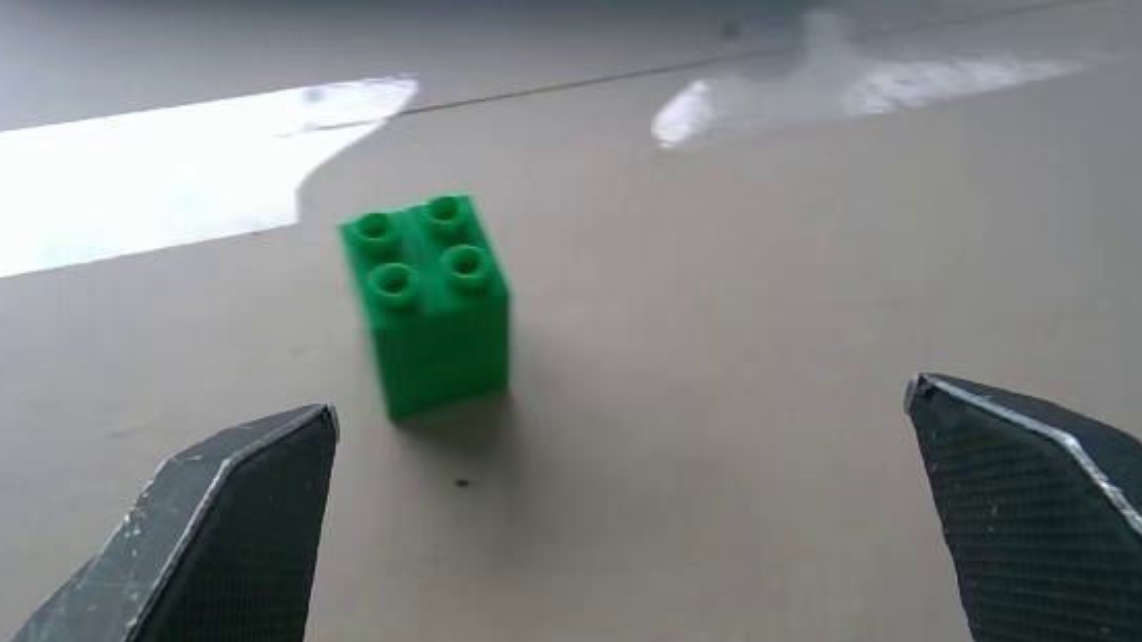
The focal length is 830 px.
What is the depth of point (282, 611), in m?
0.08
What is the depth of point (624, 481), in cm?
16.7
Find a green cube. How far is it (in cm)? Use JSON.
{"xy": [423, 303], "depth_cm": 15.4}
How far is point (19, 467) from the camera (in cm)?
16.1
